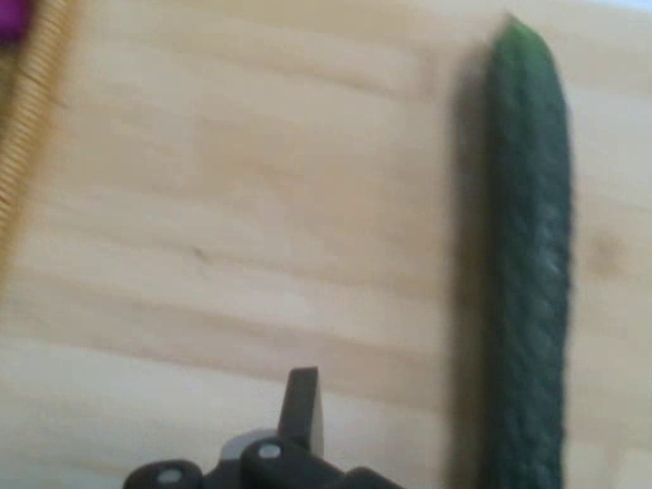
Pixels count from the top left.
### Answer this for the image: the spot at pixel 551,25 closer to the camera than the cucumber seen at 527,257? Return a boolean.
False

